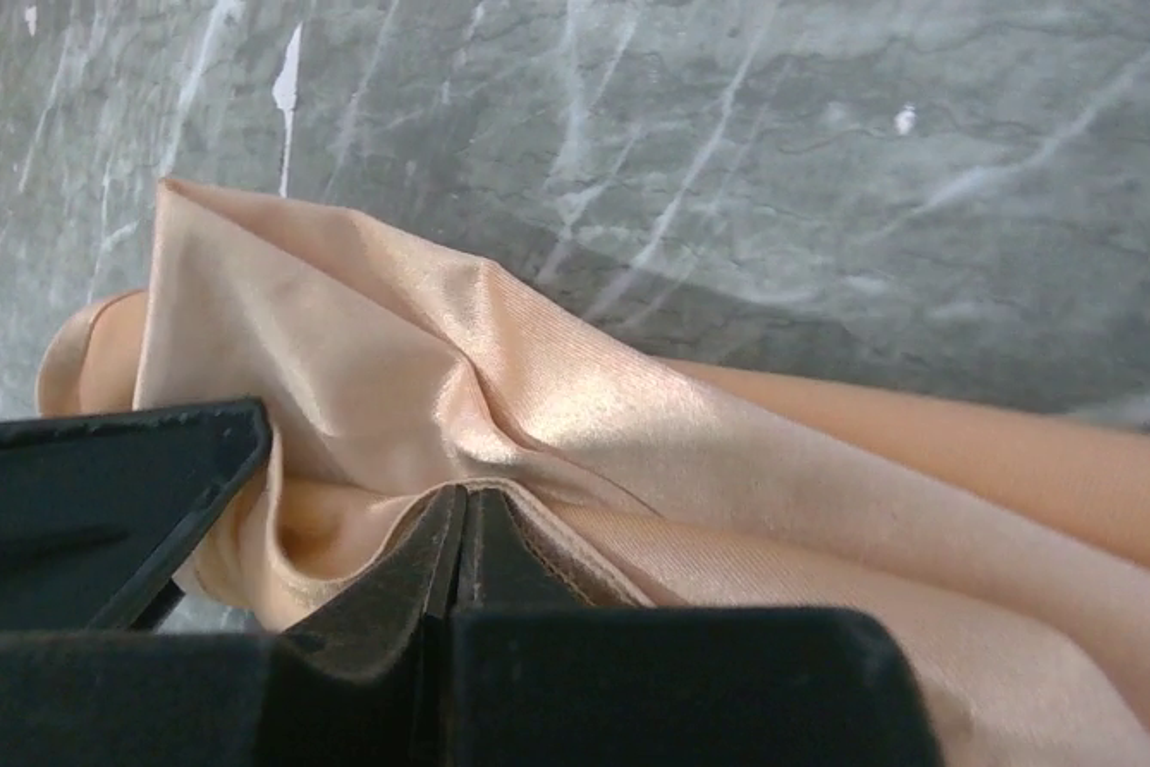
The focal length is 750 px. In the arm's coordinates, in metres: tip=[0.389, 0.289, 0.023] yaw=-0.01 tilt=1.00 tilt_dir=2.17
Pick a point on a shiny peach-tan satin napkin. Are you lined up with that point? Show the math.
Shiny peach-tan satin napkin: pixel (413, 372)
Where the gripper would land, going straight down: (514, 492)
Error right in the picture ≈ -0.011 m
Error up in the picture ≈ 0.026 m
Picture right, in the arm's axes = (cos(yaw), sin(yaw)) = (cos(-0.01), sin(-0.01)) = (1.000, -0.010)
Picture up, in the arm's axes = (-sin(yaw), cos(yaw)) = (0.010, 1.000)
Move = error right × picture right + error up × picture up = -0.011 × (1.000, -0.010) + 0.026 × (0.010, 1.000) = (-0.011, 0.026) m
Goal = tip + move = (0.389, 0.289) + (-0.011, 0.026) = (0.378, 0.315) m
Length of the move = √((-0.011)² + 0.026²) = 0.028 m
Lined up (within 0.02 m)? 0.028 ≥ 0.02, so no
